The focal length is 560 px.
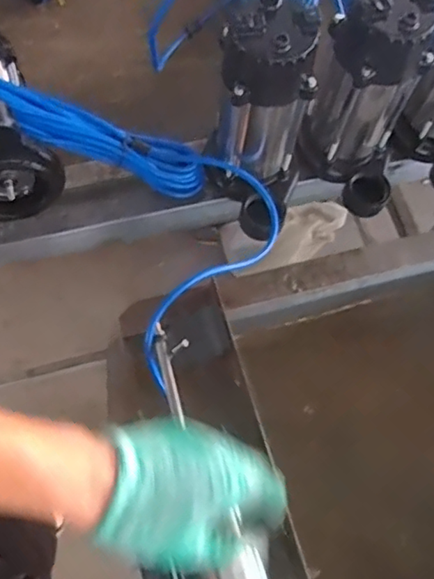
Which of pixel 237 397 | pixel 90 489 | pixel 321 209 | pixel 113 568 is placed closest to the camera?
pixel 90 489

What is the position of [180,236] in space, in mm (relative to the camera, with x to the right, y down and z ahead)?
(-93, -136, 1423)

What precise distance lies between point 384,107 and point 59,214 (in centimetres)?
41.6

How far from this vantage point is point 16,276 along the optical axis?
148.5 centimetres

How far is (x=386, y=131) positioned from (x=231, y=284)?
267 mm

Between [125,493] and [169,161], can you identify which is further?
[169,161]

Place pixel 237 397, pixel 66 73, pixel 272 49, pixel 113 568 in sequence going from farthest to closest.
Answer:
1. pixel 113 568
2. pixel 66 73
3. pixel 237 397
4. pixel 272 49

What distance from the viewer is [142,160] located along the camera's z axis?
675 millimetres

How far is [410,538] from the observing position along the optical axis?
709 millimetres

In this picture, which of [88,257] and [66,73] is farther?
[88,257]

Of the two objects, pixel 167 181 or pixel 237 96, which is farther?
pixel 167 181

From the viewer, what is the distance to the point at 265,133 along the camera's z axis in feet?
2.135

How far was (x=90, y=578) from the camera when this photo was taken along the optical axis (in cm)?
119.9

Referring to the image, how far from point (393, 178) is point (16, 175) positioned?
49.7 centimetres

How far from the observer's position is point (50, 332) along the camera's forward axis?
4.688 ft

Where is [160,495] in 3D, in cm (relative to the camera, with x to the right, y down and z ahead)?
(-3.6, 13.1, 34.9)

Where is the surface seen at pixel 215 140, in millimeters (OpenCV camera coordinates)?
(-2, -188, 706)

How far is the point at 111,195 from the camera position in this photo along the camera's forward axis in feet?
2.393

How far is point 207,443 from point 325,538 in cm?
39.6

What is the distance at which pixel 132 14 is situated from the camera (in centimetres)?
84.0

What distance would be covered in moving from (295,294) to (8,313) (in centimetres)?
101.0

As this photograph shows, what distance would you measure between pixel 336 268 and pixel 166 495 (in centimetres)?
42.1

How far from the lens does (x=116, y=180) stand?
0.733 metres
